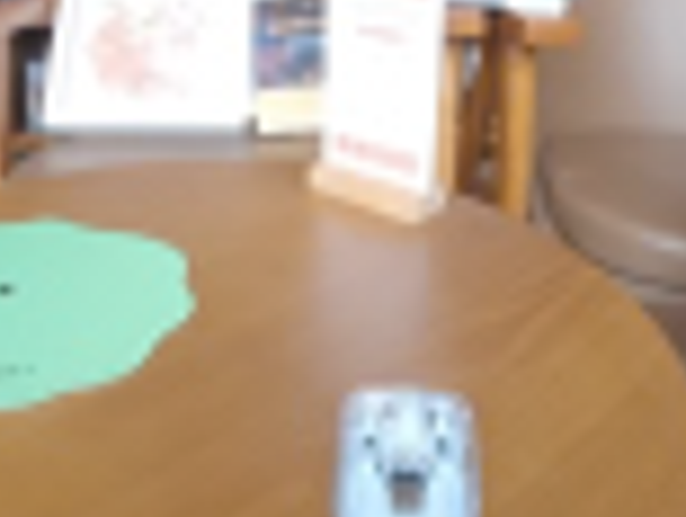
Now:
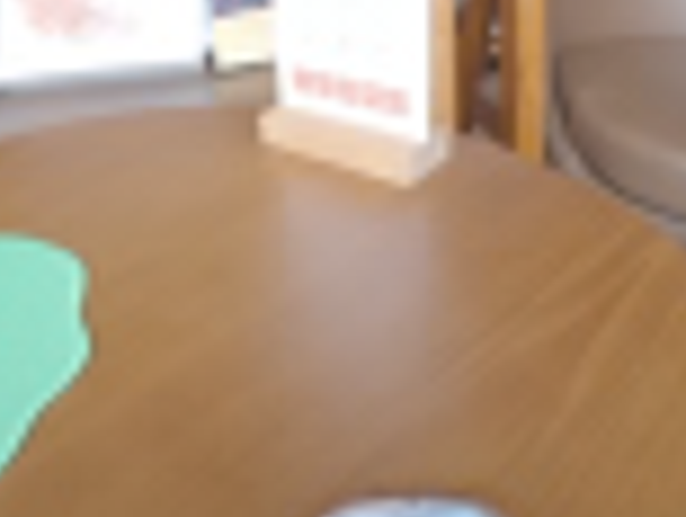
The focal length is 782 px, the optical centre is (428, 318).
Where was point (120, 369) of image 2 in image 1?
[212, 320]
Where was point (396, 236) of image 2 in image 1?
[404, 254]
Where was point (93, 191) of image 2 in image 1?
[183, 210]
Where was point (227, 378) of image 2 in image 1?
[289, 326]
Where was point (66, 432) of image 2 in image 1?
[181, 348]
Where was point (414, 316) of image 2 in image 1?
[413, 300]
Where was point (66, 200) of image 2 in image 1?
[163, 214]
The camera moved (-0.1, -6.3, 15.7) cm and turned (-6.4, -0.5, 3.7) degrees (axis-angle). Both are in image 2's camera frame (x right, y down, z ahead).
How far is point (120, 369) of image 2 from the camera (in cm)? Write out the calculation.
Same point in image 1: (212, 320)
Lens distortion: too large to triangulate
Depth ≈ 29.0 cm
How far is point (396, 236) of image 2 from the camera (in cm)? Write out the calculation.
Same point in image 1: (404, 254)
Lens distortion: small
Without the rotation = (404, 254) rotated by (6.4, 0.5, -3.7) degrees = (404, 166)
Parallax in y = 166 - 236 = -70 px
Pixels from centre = 166 - 318 = -152 px
Depth = (focal length * move down - pixels from centre * move ahead) / parallax = (782 * (-6.3) - (-152) * 15.7) / (-70) = (-4926.6 - (-2386.4)) / (-70) = -2540.2 / (-70) = 36.3 cm
